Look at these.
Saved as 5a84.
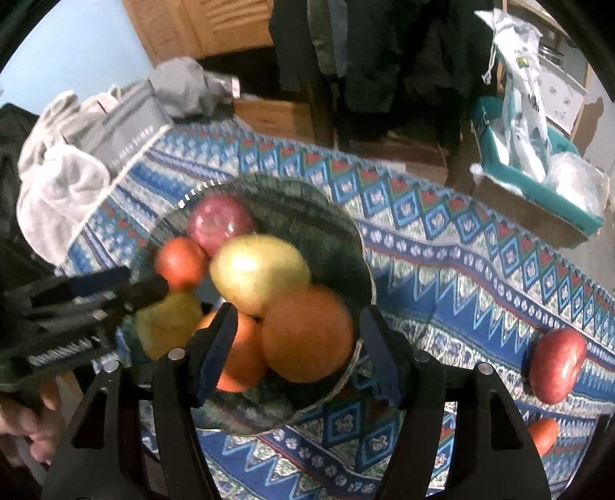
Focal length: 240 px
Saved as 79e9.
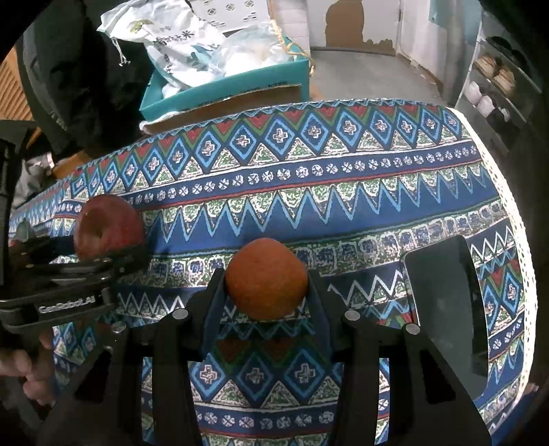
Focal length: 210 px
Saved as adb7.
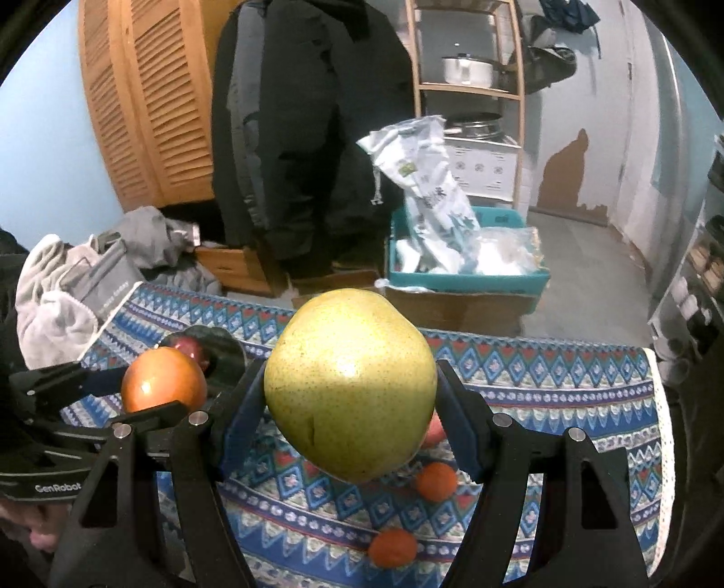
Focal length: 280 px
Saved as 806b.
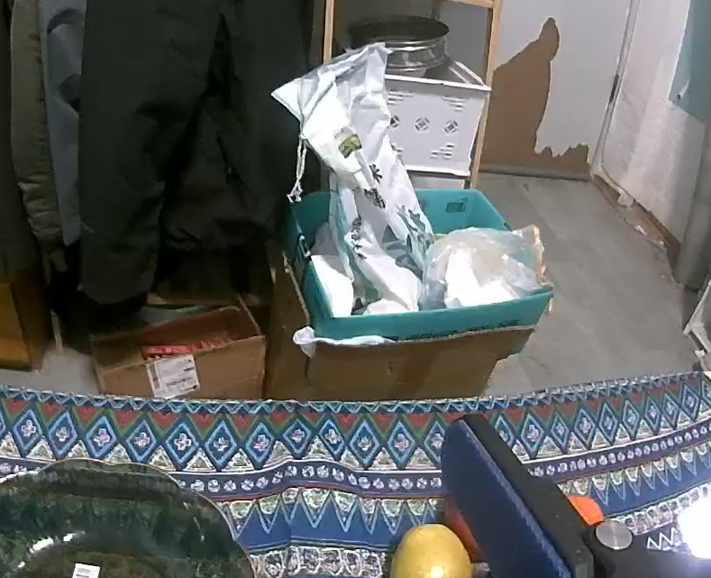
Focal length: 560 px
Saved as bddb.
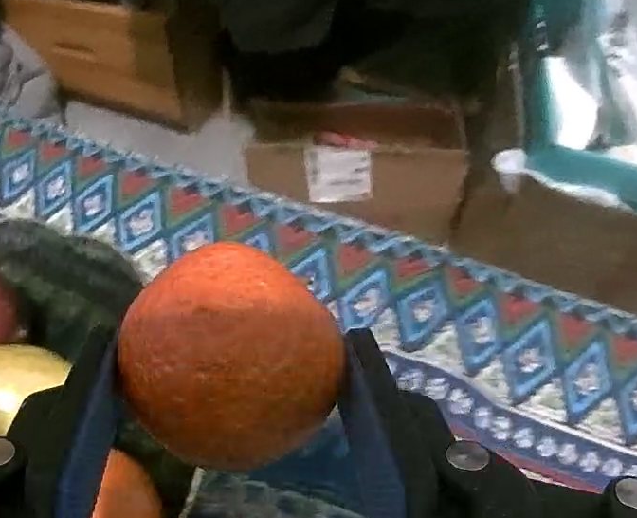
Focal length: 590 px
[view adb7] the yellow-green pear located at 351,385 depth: 82 mm
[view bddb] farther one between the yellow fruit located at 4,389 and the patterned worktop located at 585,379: the patterned worktop
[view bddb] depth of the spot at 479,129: 684 mm
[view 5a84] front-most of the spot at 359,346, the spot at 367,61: the spot at 359,346
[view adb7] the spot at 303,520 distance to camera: 220 mm
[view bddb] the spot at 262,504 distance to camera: 254 mm
